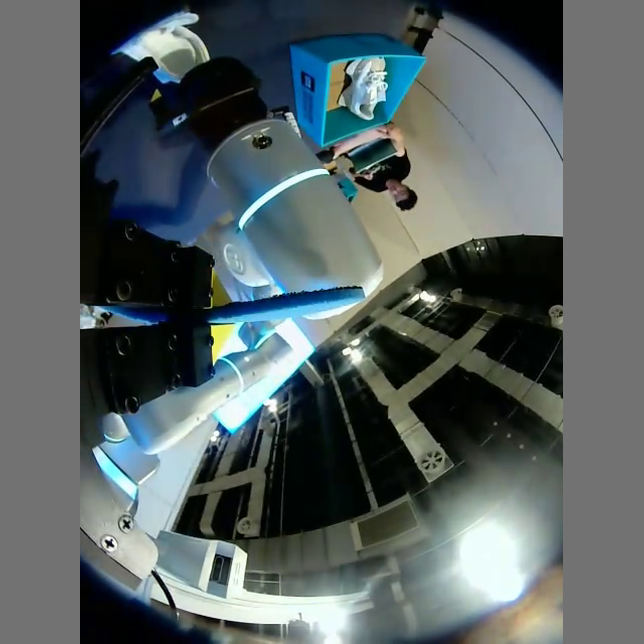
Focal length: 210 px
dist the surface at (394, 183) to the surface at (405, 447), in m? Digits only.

4.2

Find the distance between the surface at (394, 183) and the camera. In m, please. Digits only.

1.4

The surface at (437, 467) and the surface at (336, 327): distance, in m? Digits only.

3.0

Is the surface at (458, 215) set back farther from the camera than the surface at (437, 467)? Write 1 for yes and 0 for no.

0

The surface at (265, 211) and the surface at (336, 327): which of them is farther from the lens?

surface at (336, 327)

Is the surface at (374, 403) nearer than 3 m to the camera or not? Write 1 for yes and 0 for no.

0

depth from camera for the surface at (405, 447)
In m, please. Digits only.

3.3

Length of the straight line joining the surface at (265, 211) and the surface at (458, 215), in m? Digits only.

2.5

